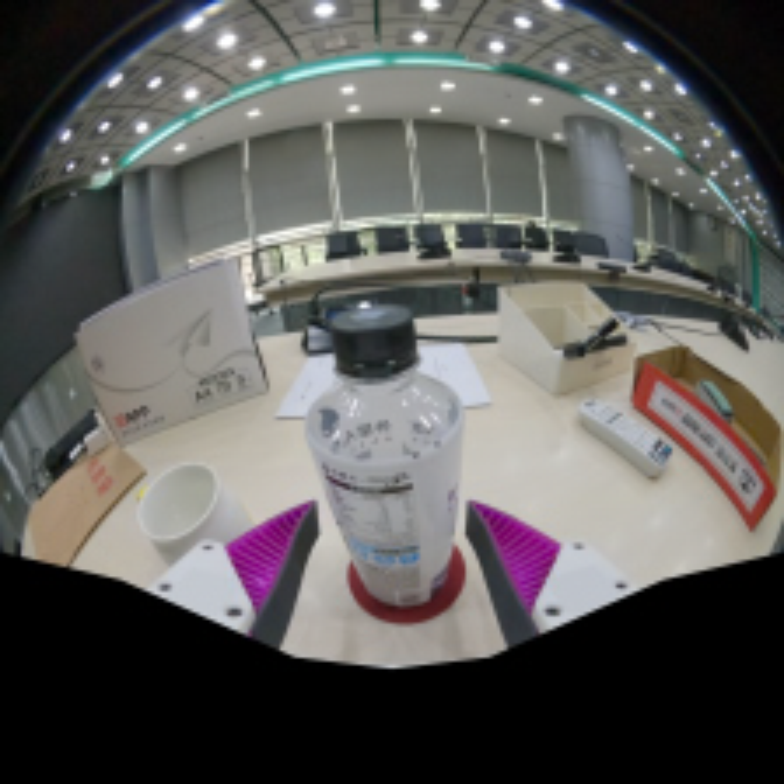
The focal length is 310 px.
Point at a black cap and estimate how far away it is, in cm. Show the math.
Location: (372, 341)
Edge pixels: (334, 339), (414, 339)
Size in pixels = 414 − 334 = 80 px
Actual size ≈ 2.7 cm
Distance = focal length × actual size ÷ size in pixels = 310 × 2.7 ÷ 80 = 10.5 cm
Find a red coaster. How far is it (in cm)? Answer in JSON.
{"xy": [407, 614], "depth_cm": 17.2}
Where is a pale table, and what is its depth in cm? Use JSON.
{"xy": [526, 449], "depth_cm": 31.1}
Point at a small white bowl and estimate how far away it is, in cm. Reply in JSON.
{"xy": [180, 502], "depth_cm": 20.4}
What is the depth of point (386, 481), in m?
0.11
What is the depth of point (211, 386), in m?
0.42
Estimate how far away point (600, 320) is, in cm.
46.7
